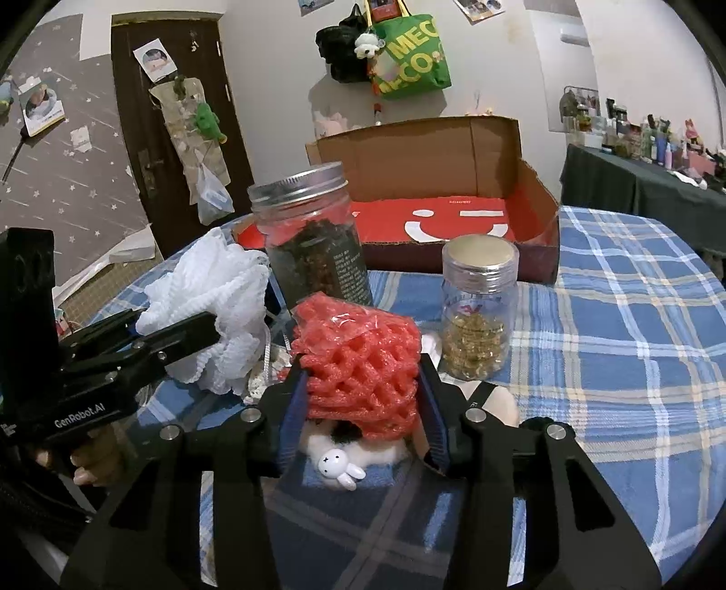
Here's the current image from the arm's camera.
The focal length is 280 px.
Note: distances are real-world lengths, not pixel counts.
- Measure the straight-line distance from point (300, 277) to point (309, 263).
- approx. 1.0 centimetres
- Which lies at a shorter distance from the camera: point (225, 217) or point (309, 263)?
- point (309, 263)
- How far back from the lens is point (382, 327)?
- approx. 11.1 centimetres
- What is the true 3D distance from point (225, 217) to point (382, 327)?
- approx. 161.9 centimetres
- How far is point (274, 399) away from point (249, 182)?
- approx. 188.8 centimetres
